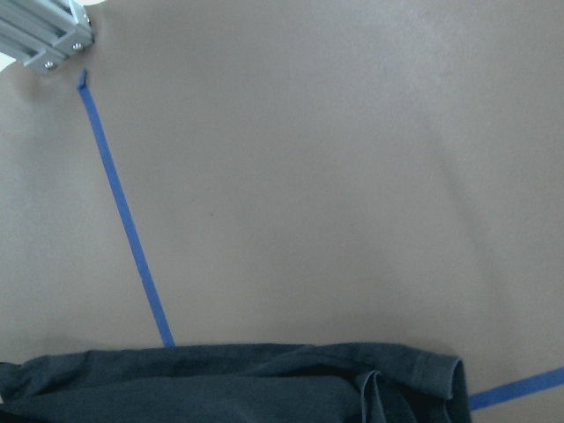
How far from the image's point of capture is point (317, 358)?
0.277m

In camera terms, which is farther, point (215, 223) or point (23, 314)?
point (23, 314)

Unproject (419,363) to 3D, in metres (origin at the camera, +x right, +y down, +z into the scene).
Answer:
(0.089, 0.100, 0.266)

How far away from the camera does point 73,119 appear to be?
0.367 metres

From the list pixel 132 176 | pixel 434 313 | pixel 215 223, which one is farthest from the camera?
pixel 132 176

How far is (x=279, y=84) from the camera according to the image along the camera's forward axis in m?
0.315

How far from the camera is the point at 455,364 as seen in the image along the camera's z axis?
26.3cm

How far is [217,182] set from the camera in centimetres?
32.3

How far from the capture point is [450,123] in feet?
0.915

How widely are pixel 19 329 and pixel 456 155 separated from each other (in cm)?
39.4

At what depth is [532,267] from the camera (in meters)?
0.259

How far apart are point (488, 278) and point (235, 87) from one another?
23.1 cm

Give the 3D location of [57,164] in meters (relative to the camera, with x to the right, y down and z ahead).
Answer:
(-0.204, -0.042, 0.368)

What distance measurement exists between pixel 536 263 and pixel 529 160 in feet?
0.218

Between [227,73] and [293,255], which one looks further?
[227,73]

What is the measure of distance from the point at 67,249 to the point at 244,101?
0.203 metres

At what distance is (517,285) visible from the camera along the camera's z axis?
26.1 centimetres

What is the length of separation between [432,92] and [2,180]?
0.388m

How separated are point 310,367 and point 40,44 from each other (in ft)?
1.107

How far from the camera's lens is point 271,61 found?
0.318 metres

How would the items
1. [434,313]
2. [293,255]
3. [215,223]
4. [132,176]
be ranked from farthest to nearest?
[132,176] → [215,223] → [293,255] → [434,313]

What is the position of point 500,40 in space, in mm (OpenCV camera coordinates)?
(146, -114, 274)

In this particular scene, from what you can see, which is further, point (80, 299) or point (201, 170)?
point (80, 299)
